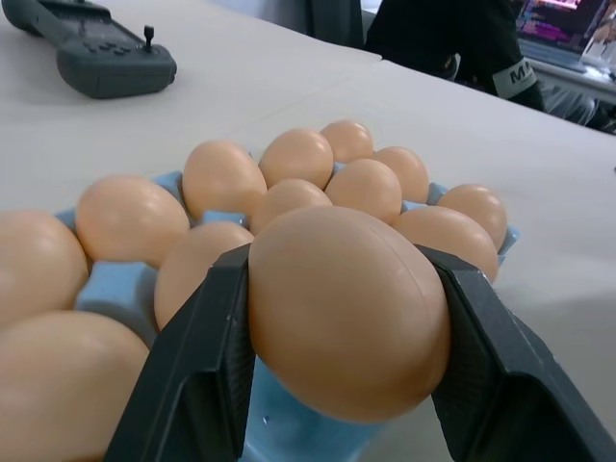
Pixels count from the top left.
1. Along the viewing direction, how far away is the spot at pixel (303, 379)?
The camera is 72 mm from the spot at pixel (303, 379).
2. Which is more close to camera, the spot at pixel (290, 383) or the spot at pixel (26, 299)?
I'd say the spot at pixel (290, 383).
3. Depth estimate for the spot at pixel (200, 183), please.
176 mm.
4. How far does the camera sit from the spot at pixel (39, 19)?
Around 341 mm.
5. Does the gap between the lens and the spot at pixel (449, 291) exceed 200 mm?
Nope.
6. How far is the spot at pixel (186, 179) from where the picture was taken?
181 mm or so.
